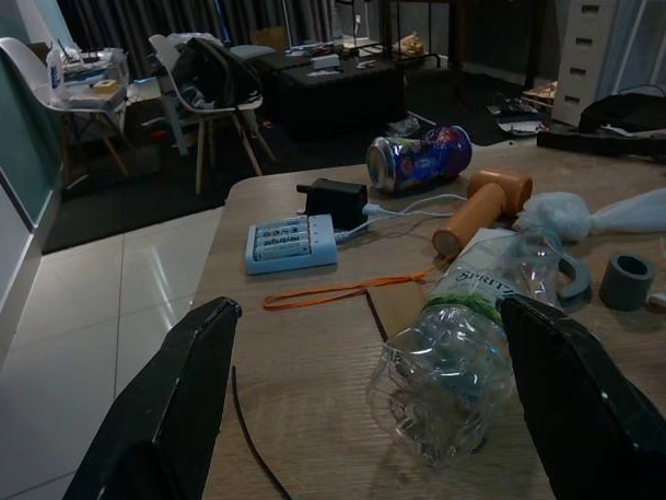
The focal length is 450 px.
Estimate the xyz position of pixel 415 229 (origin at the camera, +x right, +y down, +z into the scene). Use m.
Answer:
(0.081, -0.020, 0.440)

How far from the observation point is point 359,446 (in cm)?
25.0

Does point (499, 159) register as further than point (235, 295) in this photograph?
Yes

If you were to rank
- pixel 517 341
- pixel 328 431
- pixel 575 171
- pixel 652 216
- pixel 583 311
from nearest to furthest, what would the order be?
1. pixel 517 341
2. pixel 328 431
3. pixel 583 311
4. pixel 652 216
5. pixel 575 171

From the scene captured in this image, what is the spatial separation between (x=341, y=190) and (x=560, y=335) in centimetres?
35.9

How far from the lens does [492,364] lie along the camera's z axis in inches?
8.52

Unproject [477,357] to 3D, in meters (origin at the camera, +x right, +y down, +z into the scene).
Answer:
(0.070, 0.052, 0.215)

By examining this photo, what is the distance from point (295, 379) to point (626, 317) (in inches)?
9.05

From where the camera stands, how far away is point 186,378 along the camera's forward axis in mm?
77

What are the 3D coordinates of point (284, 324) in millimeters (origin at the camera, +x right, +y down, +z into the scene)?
(-37, 57, 346)

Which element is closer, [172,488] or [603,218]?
[172,488]

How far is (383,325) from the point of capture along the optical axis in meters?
0.322

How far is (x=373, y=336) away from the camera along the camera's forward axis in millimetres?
324

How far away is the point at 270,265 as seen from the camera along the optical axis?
1.313 ft

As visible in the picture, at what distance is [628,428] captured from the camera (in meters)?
0.066

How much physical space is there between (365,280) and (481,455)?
17.4 centimetres

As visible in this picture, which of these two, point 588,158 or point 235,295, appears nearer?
point 235,295

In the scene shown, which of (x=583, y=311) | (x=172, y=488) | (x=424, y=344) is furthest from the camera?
(x=583, y=311)

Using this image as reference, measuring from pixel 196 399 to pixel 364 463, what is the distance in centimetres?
19.0

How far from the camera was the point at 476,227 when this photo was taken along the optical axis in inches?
14.95

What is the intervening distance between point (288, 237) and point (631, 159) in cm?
41.2

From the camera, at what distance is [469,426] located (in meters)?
0.208

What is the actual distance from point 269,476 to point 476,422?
0.115 meters
